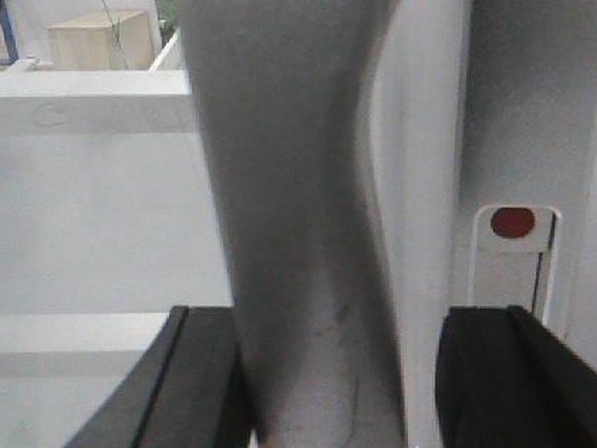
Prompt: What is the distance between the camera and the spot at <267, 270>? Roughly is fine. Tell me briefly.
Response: Close to 8 centimetres.

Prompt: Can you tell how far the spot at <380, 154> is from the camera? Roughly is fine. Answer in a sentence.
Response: The depth is 20 centimetres.

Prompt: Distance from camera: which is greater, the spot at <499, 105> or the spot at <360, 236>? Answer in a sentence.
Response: I think the spot at <499, 105>.

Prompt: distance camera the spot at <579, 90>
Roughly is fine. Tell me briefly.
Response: About 17 centimetres.

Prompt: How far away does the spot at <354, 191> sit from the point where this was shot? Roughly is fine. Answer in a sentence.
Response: The spot at <354, 191> sits about 7 centimetres away.

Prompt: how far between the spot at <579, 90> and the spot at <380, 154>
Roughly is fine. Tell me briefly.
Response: Around 6 centimetres.

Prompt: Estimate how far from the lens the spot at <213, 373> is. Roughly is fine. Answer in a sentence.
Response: The camera is 9 centimetres from the spot at <213, 373>.

